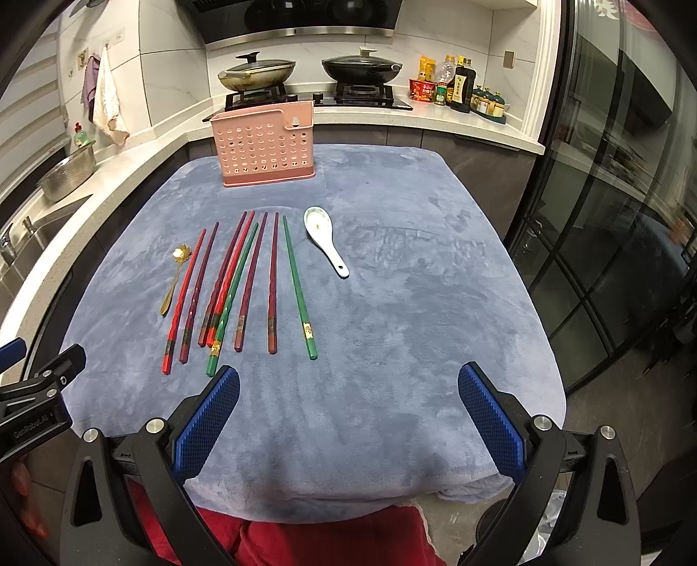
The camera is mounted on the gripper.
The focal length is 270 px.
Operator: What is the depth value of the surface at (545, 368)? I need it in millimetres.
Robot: It's 240 mm away.
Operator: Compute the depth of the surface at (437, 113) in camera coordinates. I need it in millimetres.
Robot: 790 mm or so.
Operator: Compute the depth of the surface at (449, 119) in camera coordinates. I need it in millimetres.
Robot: Roughly 741 mm from the viewpoint.
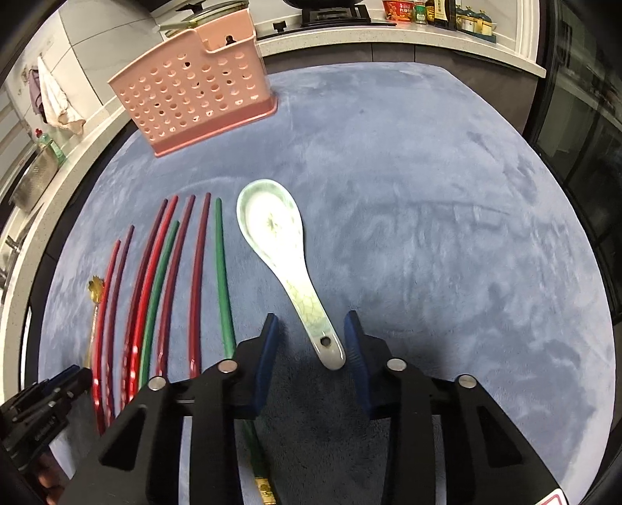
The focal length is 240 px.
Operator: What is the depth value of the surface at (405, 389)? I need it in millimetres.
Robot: It's 63 mm away.
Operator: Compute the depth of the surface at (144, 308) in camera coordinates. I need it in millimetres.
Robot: 149 mm or so.
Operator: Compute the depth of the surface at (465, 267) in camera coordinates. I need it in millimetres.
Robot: Roughly 126 mm from the viewpoint.
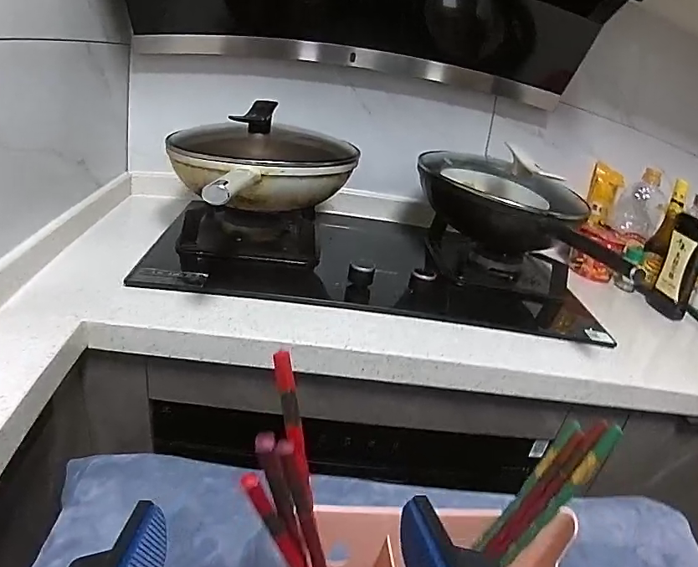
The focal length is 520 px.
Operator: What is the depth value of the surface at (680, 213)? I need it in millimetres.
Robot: It's 926 mm away.
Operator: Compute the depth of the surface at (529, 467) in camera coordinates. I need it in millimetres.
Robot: 731 mm or so.
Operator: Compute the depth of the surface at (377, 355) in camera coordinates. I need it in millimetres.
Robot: Roughly 617 mm from the viewpoint.
